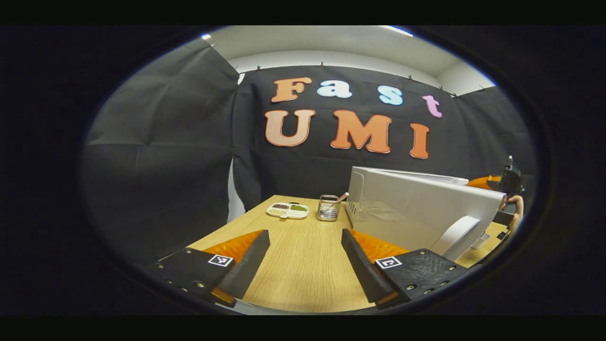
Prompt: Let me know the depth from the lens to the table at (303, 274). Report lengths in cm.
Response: About 23.4 cm from the camera.

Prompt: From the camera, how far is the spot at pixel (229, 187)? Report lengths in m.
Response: It's 1.092 m away.

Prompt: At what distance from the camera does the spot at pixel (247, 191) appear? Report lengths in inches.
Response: Approximately 43.2 in.

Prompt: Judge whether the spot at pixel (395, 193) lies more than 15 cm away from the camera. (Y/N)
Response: Y.

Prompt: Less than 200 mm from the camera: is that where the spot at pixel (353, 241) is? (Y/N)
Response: Y.

